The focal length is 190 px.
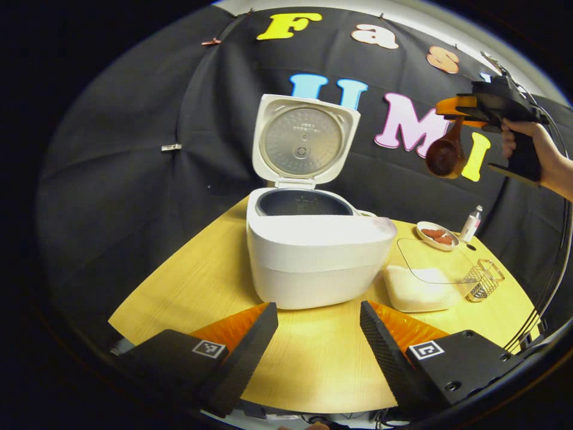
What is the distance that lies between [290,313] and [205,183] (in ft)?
2.505

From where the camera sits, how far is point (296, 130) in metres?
0.406

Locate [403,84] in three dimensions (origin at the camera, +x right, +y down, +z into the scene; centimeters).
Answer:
(47.0, -66.5, 52.7)

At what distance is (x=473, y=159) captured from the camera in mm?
543

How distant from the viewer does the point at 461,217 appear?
671 millimetres

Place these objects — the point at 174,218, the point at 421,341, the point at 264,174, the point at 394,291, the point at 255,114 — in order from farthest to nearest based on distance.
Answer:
the point at 174,218
the point at 255,114
the point at 264,174
the point at 394,291
the point at 421,341

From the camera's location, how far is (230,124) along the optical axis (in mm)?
735

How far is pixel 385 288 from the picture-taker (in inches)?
14.02

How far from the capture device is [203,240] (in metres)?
0.468

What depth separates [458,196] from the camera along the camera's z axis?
64.3 centimetres

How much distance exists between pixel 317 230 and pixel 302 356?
0.219 meters

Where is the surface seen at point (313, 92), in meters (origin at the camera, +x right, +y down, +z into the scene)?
(0.085, -0.587, 0.644)

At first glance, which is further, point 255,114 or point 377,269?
point 255,114

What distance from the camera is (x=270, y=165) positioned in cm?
44.6

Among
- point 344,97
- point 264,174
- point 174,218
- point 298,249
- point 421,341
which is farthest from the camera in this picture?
point 174,218

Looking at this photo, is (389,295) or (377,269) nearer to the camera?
(377,269)

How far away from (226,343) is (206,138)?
884mm

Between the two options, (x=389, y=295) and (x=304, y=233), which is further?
(x=389, y=295)

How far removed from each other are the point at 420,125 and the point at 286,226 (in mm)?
812

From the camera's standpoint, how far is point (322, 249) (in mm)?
222

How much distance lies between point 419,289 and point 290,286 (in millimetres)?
238

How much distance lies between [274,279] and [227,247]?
0.250 m

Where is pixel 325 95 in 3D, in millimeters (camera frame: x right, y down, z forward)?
(137, -567, 642)
